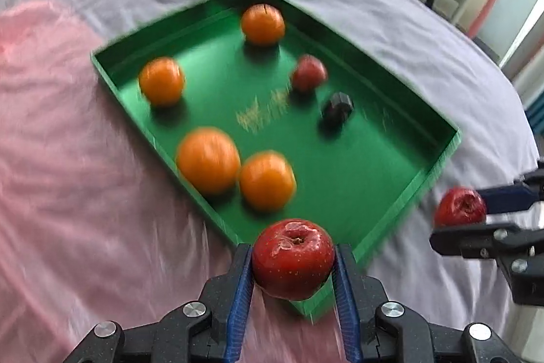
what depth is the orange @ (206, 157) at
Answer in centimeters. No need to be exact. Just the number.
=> 19
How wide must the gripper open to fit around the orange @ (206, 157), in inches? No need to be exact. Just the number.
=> 2
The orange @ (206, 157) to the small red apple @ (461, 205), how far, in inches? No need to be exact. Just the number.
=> 6
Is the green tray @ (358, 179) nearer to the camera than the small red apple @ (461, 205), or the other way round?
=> small red apple
